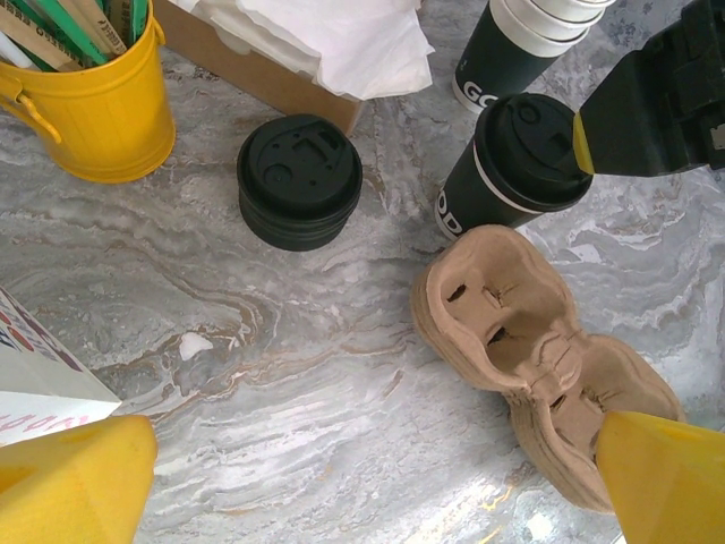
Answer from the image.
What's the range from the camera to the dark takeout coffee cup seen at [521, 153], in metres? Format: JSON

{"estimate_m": 0.282}

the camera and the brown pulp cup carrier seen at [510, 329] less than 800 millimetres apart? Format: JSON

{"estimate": true}

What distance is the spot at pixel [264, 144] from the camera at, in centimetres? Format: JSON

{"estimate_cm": 30.3}

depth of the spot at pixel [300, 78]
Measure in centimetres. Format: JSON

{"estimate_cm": 33.6}

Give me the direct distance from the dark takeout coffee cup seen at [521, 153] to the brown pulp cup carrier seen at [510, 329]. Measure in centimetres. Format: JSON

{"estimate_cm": 13.6}

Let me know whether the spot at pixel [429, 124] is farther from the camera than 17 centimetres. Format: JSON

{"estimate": true}

